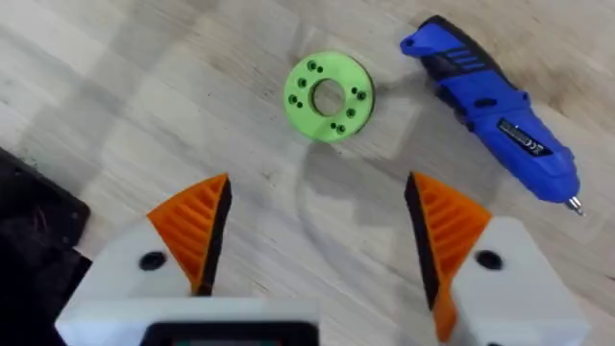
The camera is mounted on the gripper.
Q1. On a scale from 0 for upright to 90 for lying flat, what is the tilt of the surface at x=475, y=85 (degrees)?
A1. ~85 deg

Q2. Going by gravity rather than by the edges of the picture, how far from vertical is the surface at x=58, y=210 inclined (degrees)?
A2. ~76 deg

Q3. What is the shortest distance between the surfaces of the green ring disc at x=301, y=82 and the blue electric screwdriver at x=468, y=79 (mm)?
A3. ~38 millimeters

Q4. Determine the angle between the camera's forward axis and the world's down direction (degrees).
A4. ~17 deg

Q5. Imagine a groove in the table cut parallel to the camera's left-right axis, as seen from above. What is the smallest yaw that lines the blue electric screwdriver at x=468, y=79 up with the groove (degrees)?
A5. ~45 deg

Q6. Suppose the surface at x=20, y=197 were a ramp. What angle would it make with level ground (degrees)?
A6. ~38 deg

